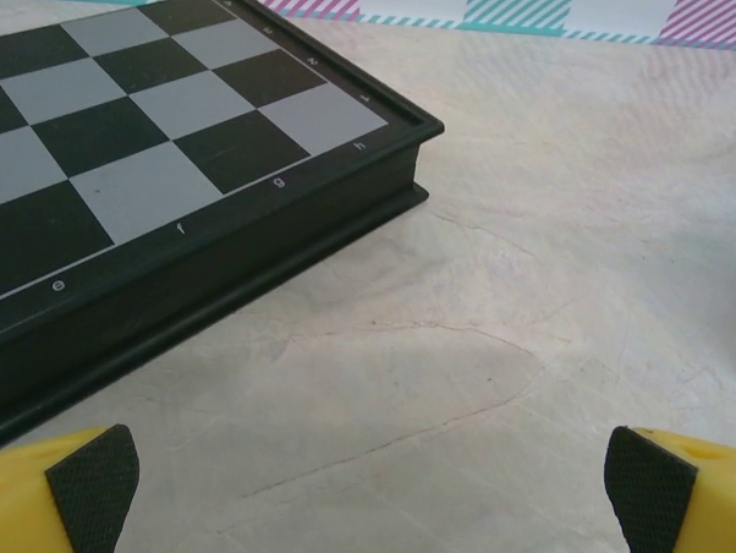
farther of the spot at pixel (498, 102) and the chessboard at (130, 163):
The spot at pixel (498, 102).
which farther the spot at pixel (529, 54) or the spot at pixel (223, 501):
The spot at pixel (529, 54).
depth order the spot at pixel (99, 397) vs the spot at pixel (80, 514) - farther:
The spot at pixel (99, 397).
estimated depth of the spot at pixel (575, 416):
17 centimetres.
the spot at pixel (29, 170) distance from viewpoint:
17 centimetres.
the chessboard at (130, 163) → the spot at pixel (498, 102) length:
23 centimetres.
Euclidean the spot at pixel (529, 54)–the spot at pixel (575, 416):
28 centimetres.
